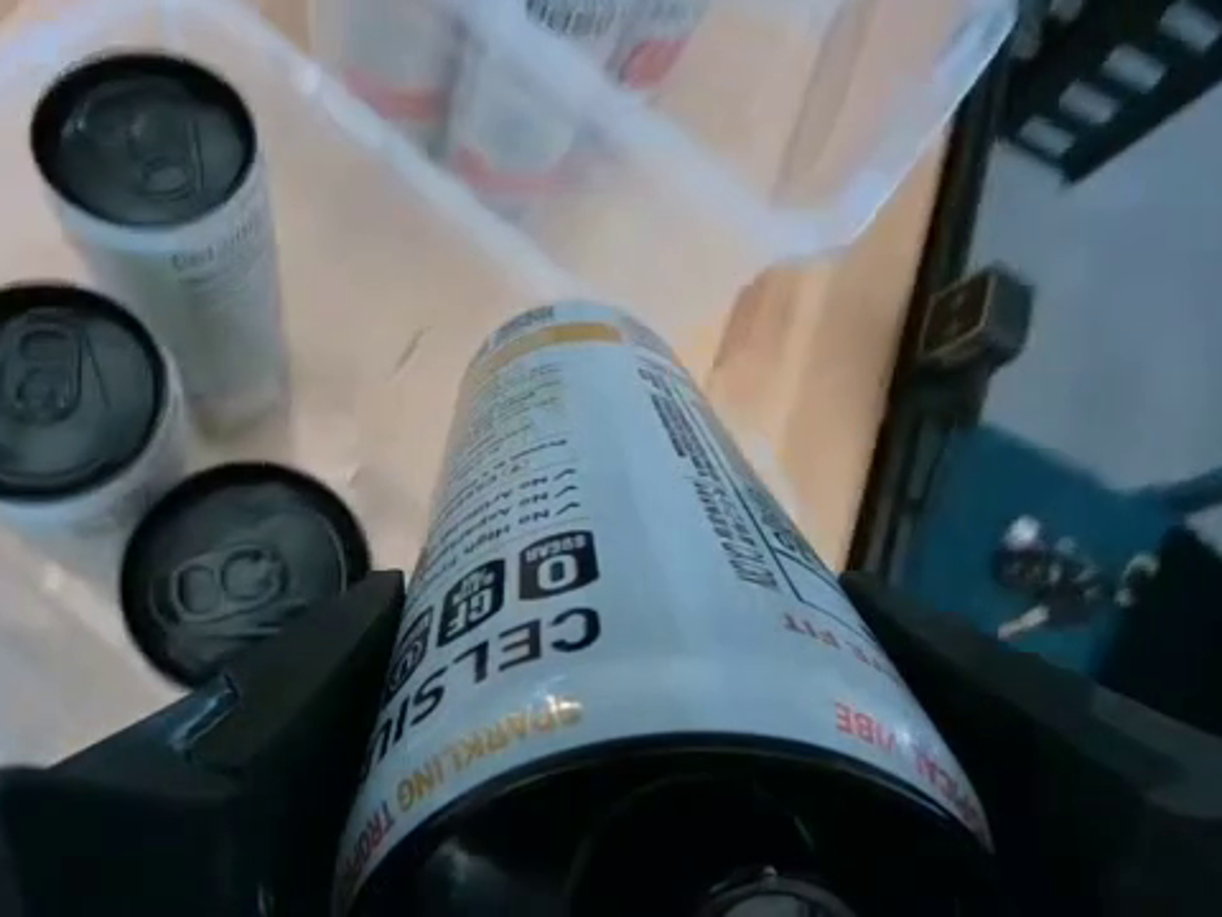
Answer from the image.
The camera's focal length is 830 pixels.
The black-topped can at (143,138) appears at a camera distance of 21.1 cm.
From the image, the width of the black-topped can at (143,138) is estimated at 5.0 cm.
